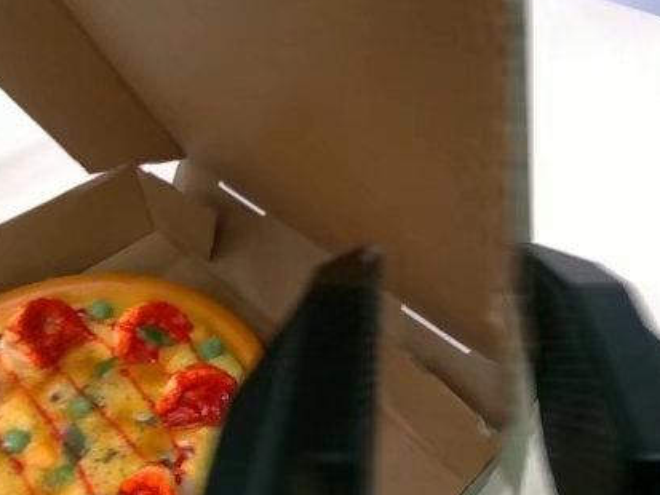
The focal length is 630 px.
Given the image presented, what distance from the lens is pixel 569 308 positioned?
0.242 ft

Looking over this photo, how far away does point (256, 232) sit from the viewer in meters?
0.288

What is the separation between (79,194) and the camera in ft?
0.978

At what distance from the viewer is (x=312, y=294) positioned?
3.34 inches

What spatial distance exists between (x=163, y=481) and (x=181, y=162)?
14.7 centimetres

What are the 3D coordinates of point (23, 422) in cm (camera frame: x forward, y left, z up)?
(24.9, 11.2, -6.4)

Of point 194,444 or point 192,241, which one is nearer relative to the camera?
point 194,444

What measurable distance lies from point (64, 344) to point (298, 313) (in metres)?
0.214

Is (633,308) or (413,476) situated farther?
(413,476)

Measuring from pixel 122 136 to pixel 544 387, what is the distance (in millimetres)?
235

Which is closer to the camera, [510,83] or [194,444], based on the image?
[510,83]

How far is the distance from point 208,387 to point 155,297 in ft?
0.169

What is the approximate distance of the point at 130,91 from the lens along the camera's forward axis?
25.8 cm

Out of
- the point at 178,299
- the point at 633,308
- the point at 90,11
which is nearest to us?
the point at 633,308

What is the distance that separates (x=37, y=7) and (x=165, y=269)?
0.132 m

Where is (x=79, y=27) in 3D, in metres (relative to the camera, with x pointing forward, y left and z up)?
(0.242, 0.094, 0.083)

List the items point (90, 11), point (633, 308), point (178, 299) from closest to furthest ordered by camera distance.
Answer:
point (633, 308) → point (90, 11) → point (178, 299)

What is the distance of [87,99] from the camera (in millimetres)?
256

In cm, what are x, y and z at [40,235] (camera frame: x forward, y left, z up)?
(29.7, 12.9, 0.6)

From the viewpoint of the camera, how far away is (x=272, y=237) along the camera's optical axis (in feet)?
0.920

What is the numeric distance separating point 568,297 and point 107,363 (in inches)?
8.86

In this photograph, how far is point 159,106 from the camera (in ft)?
0.821

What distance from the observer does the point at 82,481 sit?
0.232 meters
